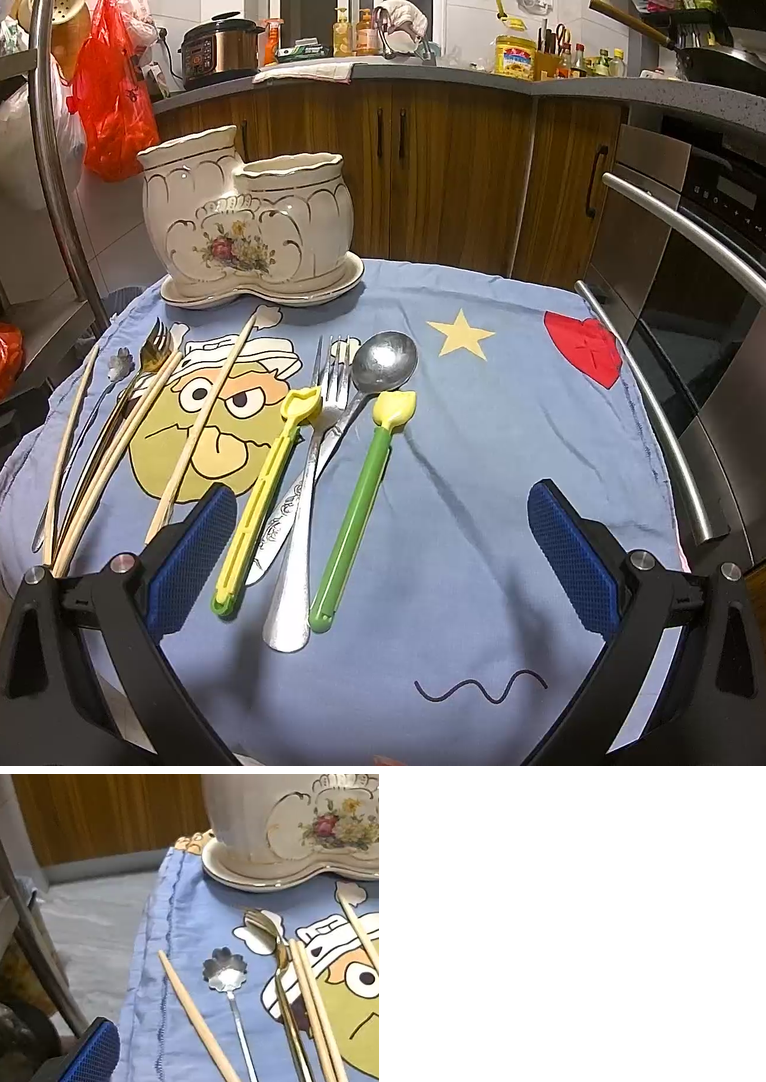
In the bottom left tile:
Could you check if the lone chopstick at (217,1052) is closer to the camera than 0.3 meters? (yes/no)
Yes
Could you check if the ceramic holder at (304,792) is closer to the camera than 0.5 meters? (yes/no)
Yes
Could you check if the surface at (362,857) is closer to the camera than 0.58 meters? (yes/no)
Yes
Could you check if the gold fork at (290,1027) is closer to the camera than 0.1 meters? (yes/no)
No
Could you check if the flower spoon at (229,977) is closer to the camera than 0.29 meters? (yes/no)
Yes
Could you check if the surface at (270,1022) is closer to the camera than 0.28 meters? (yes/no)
Yes
